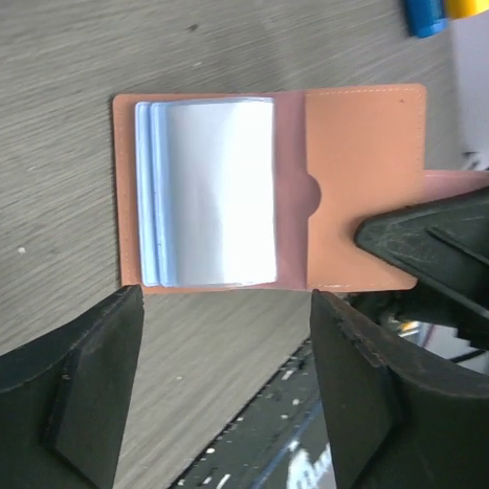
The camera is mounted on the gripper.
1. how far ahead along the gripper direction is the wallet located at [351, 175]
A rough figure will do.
9 cm or so.
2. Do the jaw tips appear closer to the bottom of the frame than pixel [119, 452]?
No.
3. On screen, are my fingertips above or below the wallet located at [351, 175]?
The fingertips appear below the wallet located at [351, 175] in the frame.
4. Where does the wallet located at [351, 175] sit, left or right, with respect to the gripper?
Right, that's it.
